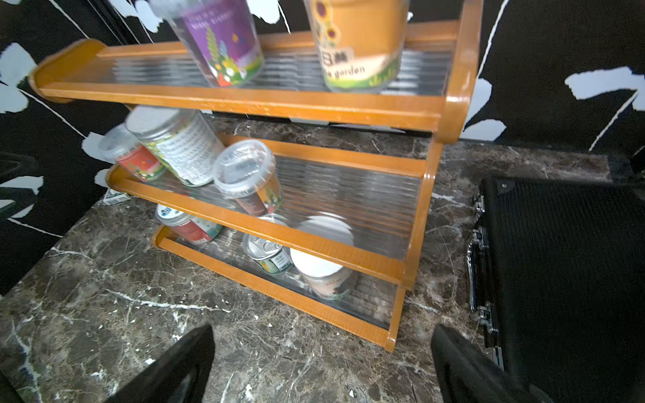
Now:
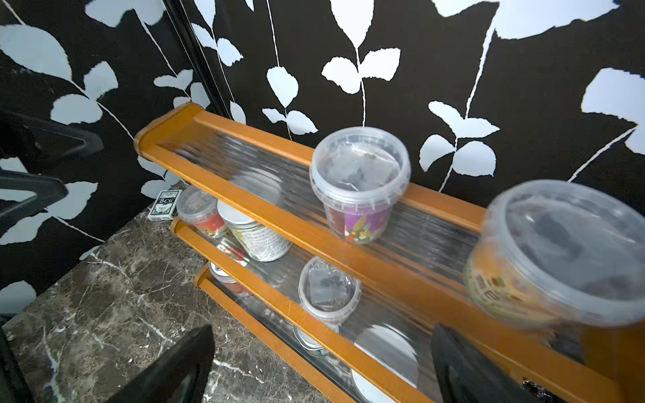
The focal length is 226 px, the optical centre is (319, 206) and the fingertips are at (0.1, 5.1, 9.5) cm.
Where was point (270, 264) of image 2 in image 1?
[204, 187]
